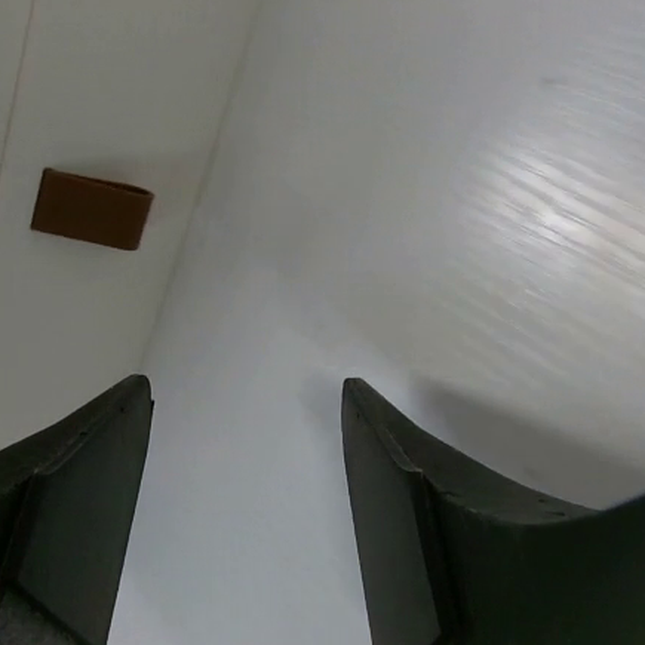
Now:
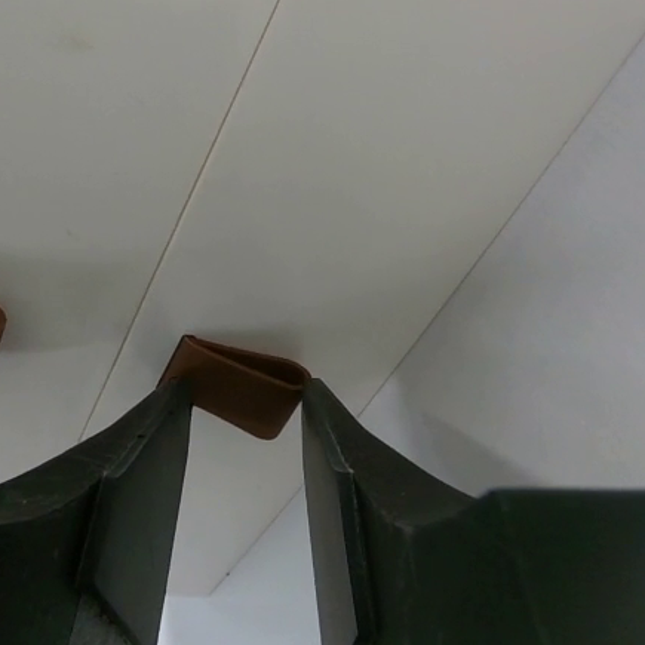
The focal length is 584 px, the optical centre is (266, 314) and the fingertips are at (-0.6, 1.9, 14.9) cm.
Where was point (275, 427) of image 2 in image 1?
[134, 239]
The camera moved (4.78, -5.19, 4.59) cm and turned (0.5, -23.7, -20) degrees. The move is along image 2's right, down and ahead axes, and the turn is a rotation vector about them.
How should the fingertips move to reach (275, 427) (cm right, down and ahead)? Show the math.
In image 1: (134, 239)
Lens distortion: small
Corrected for the turn = (134, 239) rotated by (-0.5, 23.7, 20) degrees = (407, 246)
Parallax in y = 246 - 427 = -181 px
Pixels from centre = 246 - 314 = -68 px
Depth = (focal length * move down - pixels from centre * move ahead) / parallax = (584 * (-5.19) - (-68) * 4.59) / (-181) = (-3030.96 - (-312.12)) / (-181) = -2718.84 / (-181) = 15.0 cm
Right of the camera = (x - centre x) * depth / focal length = (275 - 266) * 15.0 / 584 = 0.2 cm
Down from the camera = (y - centre y) * depth / focal length = (427 - 314) * 15.0 / 584 = 2.9 cm
From the fingertips = (right, down, depth) - fingertips = (0.2, 2.9, 15.0) - (-0.6, 1.9, 14.9) = (0.8, 1.0, 0.1) cm
Between the fingers? yes
